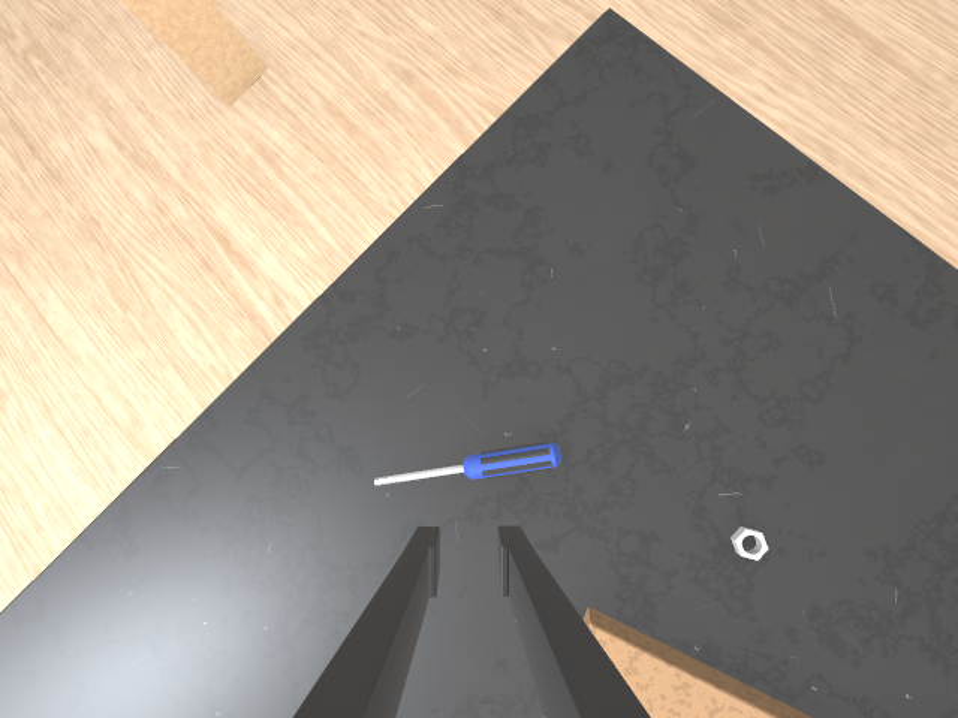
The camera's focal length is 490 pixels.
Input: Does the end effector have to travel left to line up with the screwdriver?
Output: No
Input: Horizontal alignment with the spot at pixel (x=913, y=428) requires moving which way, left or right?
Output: The spot at pixel (x=913, y=428)? right.
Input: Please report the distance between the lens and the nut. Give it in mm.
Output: It's 233mm away.
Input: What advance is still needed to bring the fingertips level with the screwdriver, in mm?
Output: Something like 96mm.
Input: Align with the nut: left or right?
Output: Right, no doubt.
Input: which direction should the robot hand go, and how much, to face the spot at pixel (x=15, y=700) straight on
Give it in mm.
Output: Move 269mm left and 143mm down to align with the spot at pixel (x=15, y=700).
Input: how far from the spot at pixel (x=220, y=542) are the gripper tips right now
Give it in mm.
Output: Roughly 201mm.
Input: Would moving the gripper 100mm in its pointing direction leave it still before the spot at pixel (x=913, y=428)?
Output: No
